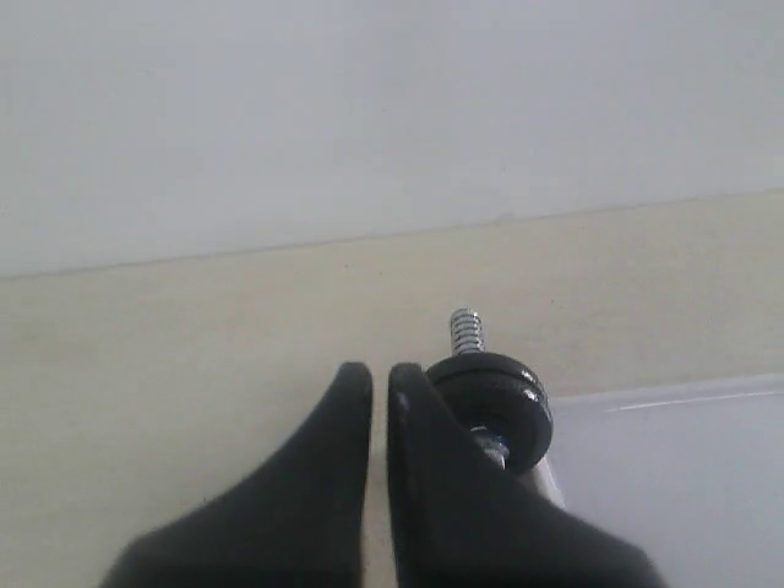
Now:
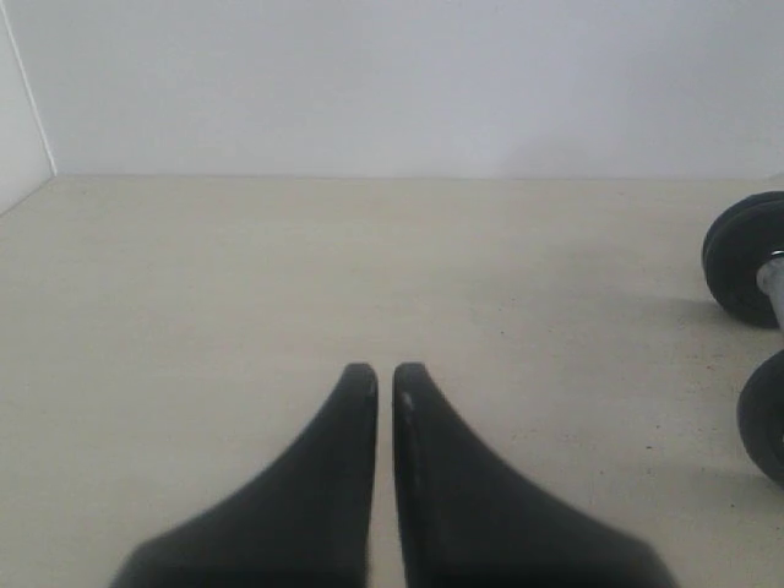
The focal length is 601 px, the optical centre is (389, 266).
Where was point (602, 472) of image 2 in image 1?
out of view
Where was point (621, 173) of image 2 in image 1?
[339, 257]
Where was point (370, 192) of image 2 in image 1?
[24, 344]
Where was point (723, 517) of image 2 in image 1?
out of view
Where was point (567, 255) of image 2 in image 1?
[269, 428]
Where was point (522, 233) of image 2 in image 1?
[219, 393]
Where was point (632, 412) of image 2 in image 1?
out of view
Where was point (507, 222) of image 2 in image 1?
[203, 373]
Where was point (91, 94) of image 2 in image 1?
out of view
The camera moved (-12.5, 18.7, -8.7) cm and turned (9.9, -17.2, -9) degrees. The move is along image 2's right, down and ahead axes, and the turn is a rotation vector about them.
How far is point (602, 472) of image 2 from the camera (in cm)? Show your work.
Match in image 1: out of view, so can't triangulate
Depth ~ 30.0 cm
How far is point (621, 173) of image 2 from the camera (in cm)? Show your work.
Match in image 1: (339, 257)
Lens distortion: small
Corrected for the turn = (339, 257) rotated by (-9.9, 17.2, 9) degrees = (515, 369)
Shift in y = 369 - 173 = 196 px
Pixels from centre = 369 - 266 = 103 px
Depth = (focal length * move down - pixels from centre * move ahead) / shift = (601 * 18.7 - 103 * (-8.7)) / 196 = (11238.7 - (-896.1)) / 196 = 12134.8 / 196 = 61.9 cm
